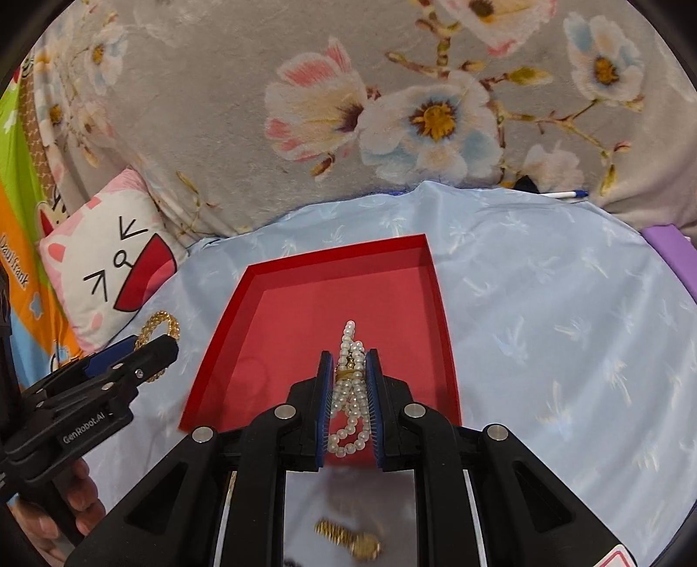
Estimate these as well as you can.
### What's the camera's distance to the point at (137, 275)? Tell me briefly.
The depth is 43.8 centimeters.

### Find the depth of the point at (403, 101). Tell me briefly.
That's 30.0 centimeters.

### The point at (164, 156) is less than 30 centimeters from camera, true?
no

### depth from camera for the point at (390, 221)
Tell me briefly.
The camera is 37.9 centimeters from the point at (390, 221).

### How far off is the point at (209, 360) from whoever took this picture? Tell me briefly.
Roughly 25.5 centimeters from the viewpoint.

### nearer the camera? the point at (159, 425) or the point at (321, 137)
Tell me briefly.
Looks like the point at (159, 425).

